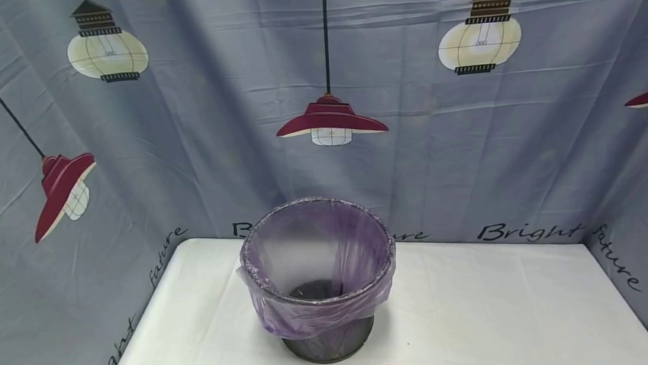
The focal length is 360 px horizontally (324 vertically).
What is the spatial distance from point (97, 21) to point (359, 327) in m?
0.71

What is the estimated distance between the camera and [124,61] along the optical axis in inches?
23.24

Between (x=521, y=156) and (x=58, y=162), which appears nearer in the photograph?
(x=58, y=162)

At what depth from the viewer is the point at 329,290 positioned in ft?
2.44

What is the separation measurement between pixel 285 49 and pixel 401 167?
330 mm

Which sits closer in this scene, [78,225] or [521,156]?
[78,225]

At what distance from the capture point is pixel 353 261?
2.218 ft

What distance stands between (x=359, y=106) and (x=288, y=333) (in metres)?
0.43

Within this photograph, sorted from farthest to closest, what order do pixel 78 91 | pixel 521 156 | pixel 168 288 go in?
pixel 168 288, pixel 521 156, pixel 78 91

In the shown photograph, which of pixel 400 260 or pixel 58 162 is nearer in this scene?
pixel 58 162

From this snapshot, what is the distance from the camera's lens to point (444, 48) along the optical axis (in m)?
0.57

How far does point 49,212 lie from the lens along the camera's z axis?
49.2 centimetres

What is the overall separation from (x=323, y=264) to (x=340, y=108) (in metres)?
0.35

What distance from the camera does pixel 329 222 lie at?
0.69 metres

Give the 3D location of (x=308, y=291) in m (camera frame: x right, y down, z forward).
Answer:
(-0.032, 0.254, 0.760)

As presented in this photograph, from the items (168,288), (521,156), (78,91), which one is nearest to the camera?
(78,91)

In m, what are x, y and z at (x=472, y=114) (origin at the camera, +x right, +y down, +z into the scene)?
(0.262, -0.133, 0.648)

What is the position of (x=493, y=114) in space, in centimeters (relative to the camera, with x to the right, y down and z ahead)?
(29.9, -13.3, 64.6)

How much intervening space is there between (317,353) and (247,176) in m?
0.41

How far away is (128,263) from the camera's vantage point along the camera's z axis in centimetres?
70.6

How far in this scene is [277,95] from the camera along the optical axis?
2.041 feet

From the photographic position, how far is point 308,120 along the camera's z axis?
0.66 meters

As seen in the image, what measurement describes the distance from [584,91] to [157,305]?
36.96 inches
